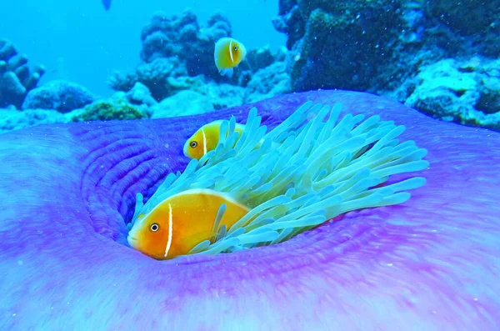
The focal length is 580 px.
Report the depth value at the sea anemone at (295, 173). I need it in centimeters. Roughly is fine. ~38 cm
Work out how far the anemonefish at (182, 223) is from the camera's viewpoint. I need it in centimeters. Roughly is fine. ~36 cm
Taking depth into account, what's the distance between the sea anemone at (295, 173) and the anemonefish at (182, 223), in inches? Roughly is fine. ~3 in
